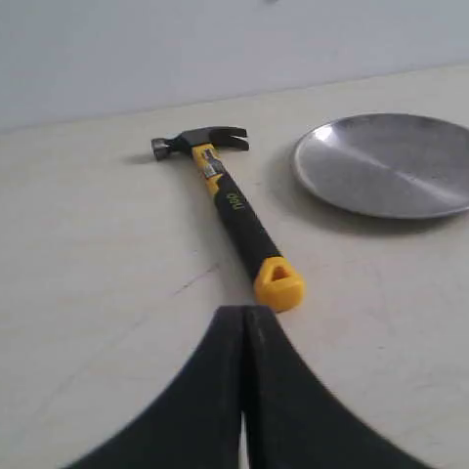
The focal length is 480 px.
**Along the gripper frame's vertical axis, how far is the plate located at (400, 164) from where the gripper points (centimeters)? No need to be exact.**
In the tool frame, the vertical correction needed to align with the plate located at (400, 164) is 6 centimeters down.

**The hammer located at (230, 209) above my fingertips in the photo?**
Yes.

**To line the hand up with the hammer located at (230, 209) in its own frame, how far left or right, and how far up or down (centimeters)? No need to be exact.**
Move the gripper 1 centimeter to the left and 7 centimeters down.

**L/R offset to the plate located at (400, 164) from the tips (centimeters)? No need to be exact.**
16 centimeters to the right, roughly.

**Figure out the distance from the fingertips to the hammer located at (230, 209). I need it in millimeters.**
My estimate: 301 millimeters.

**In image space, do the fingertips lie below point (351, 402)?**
No.

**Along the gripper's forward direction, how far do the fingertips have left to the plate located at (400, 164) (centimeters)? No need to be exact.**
38 centimeters or so.

